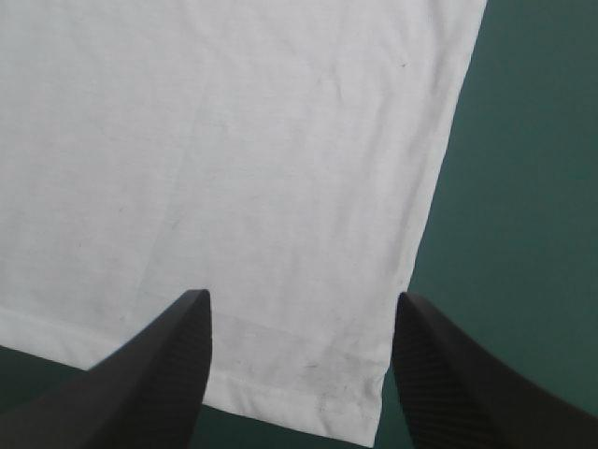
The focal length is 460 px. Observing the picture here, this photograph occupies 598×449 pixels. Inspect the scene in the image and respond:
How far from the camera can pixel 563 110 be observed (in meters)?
0.290

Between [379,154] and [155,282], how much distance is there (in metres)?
0.158

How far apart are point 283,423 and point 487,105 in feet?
0.758

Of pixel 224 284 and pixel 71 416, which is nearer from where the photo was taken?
pixel 71 416

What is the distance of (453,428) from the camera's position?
3.21 inches

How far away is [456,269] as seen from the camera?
0.287m

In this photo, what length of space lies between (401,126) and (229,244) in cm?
12.9

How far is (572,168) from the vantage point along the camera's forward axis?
0.950ft

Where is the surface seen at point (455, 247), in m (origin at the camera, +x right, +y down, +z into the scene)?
(0.097, 0.028, 0.287)

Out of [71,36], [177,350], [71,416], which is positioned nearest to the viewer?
[71,416]

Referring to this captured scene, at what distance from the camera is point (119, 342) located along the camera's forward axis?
275 millimetres

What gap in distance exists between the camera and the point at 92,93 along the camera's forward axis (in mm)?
277

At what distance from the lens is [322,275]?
0.936 feet

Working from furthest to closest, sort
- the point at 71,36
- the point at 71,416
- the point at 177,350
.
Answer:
the point at 71,36 → the point at 177,350 → the point at 71,416

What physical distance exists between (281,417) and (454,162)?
18.8 centimetres

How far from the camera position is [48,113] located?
276 mm

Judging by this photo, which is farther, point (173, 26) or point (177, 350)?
point (173, 26)

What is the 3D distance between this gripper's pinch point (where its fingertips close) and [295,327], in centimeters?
17.0

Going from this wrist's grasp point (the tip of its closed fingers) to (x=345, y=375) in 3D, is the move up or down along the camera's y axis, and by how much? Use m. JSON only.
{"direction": "down", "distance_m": 0.074}

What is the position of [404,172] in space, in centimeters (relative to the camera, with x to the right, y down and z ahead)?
(6.6, -1.9, 28.7)

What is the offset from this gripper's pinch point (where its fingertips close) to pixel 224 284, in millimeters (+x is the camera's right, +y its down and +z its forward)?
(-46, 18, 159)

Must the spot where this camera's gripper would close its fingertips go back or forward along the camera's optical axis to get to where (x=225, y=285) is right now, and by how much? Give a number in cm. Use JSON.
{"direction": "forward", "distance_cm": 15.9}

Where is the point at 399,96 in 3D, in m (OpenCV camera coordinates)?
(0.063, -0.066, 0.288)

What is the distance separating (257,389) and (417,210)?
146 millimetres

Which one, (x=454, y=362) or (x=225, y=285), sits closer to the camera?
(x=454, y=362)

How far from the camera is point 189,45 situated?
28.1 centimetres
